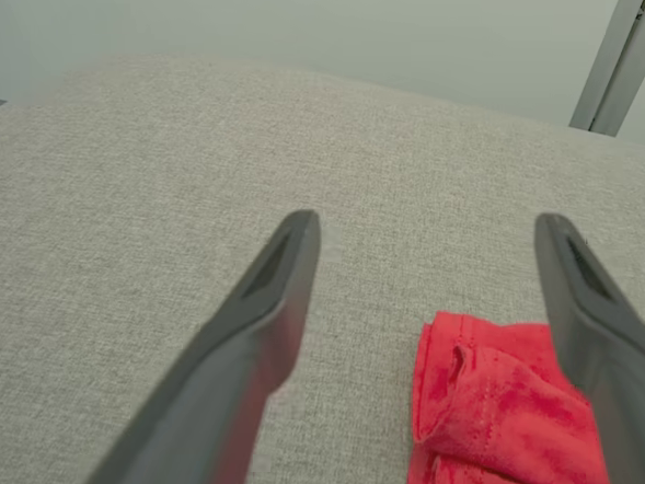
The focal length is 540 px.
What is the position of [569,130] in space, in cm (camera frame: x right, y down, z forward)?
(22.0, -9.9, 44.4)

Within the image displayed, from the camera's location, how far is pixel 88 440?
0.206m

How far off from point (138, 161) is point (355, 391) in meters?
0.196

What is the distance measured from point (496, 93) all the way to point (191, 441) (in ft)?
2.523

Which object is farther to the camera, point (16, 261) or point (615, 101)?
point (615, 101)

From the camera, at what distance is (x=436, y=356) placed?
21.0 centimetres

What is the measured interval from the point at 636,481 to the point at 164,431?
2.24 inches

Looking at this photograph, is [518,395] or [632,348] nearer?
[632,348]

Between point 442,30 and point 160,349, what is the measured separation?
62.9 centimetres

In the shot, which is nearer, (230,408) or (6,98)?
(230,408)

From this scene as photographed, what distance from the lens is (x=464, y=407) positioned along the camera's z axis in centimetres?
17.8

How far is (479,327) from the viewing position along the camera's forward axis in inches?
8.77

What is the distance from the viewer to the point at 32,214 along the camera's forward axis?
0.961ft

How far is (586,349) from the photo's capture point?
77 mm

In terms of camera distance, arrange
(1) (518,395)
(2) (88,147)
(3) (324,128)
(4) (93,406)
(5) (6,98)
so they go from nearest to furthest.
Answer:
(1) (518,395) → (4) (93,406) → (2) (88,147) → (3) (324,128) → (5) (6,98)

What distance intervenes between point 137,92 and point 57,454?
0.922 feet

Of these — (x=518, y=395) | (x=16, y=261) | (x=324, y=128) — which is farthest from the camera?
(x=324, y=128)

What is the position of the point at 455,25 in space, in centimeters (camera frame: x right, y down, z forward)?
(18.2, -30.1, 70.3)

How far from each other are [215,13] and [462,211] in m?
0.604

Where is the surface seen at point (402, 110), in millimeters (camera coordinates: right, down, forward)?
(65, -109, 429)

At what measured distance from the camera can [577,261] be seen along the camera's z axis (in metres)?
0.087

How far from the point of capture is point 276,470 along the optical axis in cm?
20.1

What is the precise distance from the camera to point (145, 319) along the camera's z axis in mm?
244
